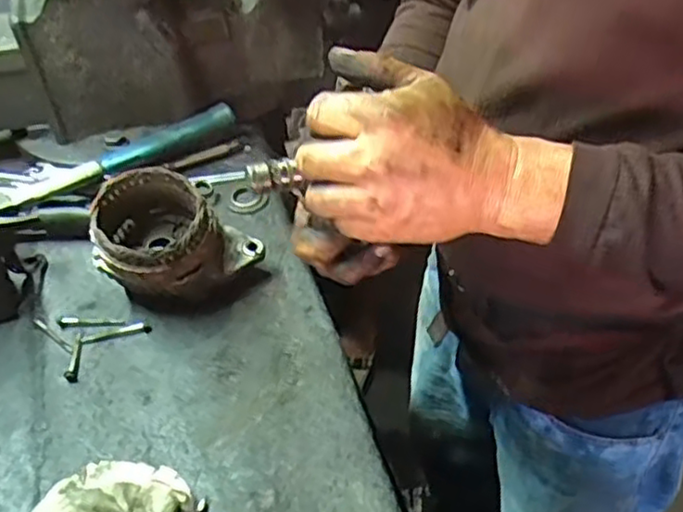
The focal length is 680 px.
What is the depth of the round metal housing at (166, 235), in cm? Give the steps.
Edges: (102, 186), (222, 288)
True size ≈ 16.3 cm
Apparent size = sqrt((222 - 102)^2 + (288 - 186)^2) = 157 px
Distance = focal length * true size / apparent size = 680 * 16.3 / 157 = 70.6 cm
